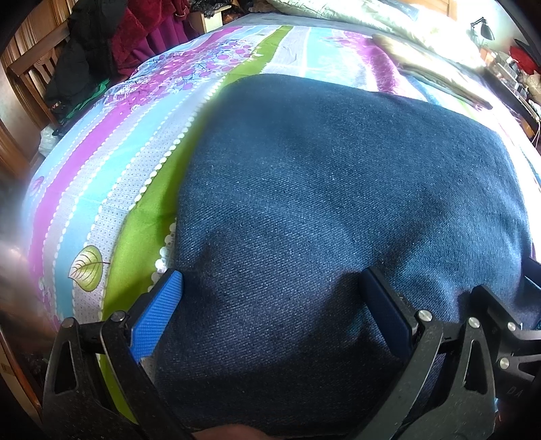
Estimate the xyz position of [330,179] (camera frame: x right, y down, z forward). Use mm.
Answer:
(33, -21, 104)

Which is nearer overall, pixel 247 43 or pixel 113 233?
pixel 113 233

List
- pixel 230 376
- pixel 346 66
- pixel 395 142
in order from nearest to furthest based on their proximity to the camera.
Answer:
pixel 230 376 < pixel 395 142 < pixel 346 66

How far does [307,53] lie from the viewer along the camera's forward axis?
0.930ft

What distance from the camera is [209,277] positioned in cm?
8.6

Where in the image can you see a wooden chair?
(40, 74)

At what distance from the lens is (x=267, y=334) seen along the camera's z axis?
0.251 ft

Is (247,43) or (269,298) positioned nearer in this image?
(269,298)

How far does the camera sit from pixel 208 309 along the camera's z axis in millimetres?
81

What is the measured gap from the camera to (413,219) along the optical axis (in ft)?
0.31

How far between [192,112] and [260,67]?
0.445 ft

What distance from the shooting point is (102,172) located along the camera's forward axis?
5.66 inches

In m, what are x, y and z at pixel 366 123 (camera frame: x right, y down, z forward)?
(0.067, -0.065, 0.120)

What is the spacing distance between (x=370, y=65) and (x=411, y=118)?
0.27 meters

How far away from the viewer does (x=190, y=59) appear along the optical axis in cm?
23.9

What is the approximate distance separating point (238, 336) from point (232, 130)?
11.3 centimetres

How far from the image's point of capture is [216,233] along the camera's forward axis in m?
0.09

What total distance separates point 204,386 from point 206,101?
230 mm
